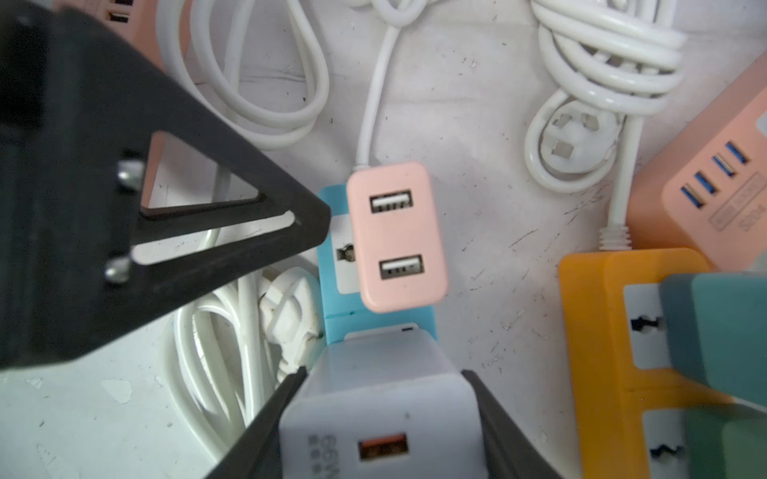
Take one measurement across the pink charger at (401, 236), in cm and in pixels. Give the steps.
Physical span ~ 3.0 cm
Opposite edges: (354, 244), (439, 230)
Apparent span = sqrt((439 - 354)**2 + (244 - 230)**2) = 86 px
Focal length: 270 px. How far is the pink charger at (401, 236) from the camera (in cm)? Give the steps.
Depth = focal length * physical span / apparent span = 270 * 3.0 / 86 = 9.4 cm
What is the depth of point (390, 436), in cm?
6.7
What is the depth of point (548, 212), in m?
0.15
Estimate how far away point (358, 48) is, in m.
0.17
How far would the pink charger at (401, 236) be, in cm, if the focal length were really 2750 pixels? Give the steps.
Depth = focal length * physical span / apparent span = 2750 * 3.0 / 86 = 95.9 cm
